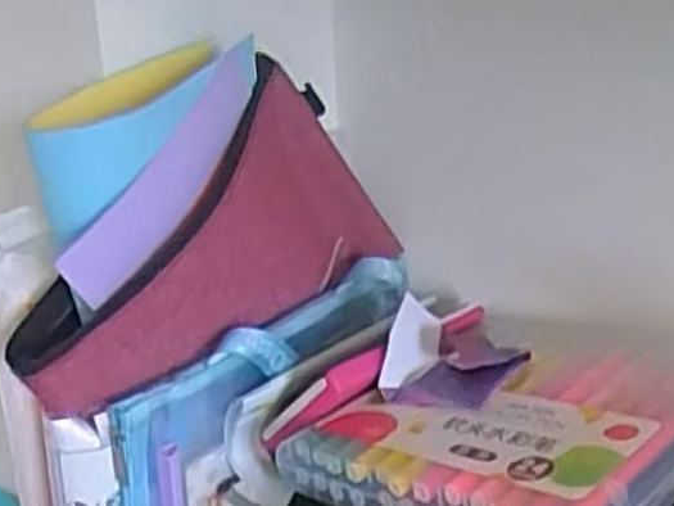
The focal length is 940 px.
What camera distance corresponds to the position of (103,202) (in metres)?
0.46

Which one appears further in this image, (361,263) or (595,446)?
(361,263)

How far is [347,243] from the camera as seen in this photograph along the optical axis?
60.4 centimetres

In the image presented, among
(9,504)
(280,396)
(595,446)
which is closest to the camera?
(595,446)

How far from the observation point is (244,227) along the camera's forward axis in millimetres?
518

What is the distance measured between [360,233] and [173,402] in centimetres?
18.1

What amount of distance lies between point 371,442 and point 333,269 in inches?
5.69

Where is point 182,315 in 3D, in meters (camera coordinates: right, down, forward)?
(-0.080, 0.032, 0.494)

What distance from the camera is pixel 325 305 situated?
58.4 centimetres

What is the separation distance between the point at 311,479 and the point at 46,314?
16.0 cm

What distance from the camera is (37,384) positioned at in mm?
462

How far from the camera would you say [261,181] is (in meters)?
0.52

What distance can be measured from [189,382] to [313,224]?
130 mm

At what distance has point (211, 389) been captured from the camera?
0.52 m

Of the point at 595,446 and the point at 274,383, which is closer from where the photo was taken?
the point at 595,446

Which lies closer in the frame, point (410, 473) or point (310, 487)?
point (410, 473)

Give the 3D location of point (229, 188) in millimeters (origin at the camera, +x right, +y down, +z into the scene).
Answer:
(-56, -34, 496)

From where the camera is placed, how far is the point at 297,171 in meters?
0.55

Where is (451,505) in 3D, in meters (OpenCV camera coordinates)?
(0.052, 0.114, 0.425)

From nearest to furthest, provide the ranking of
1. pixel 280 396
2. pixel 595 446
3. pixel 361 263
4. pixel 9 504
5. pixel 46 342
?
pixel 595 446 < pixel 46 342 < pixel 280 396 < pixel 361 263 < pixel 9 504

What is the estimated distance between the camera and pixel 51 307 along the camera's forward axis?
1.586 feet

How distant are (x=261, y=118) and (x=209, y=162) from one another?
37 mm

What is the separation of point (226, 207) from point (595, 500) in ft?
0.77
